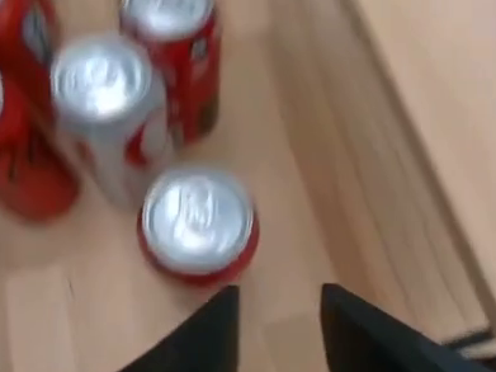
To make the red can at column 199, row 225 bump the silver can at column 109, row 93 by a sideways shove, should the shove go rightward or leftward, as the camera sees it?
leftward

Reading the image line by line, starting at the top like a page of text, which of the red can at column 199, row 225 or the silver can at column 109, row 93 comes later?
the red can

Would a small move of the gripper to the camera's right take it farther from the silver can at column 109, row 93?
yes

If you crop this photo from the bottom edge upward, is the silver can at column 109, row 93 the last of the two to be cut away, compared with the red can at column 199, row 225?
yes

